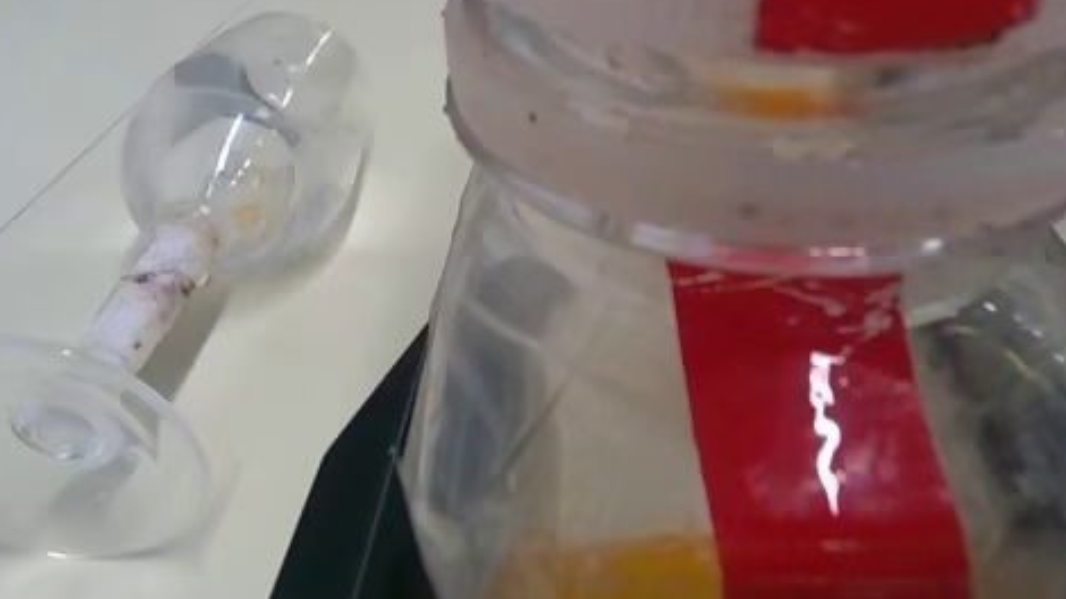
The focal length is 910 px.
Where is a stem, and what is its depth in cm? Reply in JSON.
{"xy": [137, 318], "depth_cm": 24.2}
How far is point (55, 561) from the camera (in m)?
0.221
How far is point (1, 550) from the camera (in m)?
0.224
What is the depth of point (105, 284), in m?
0.314
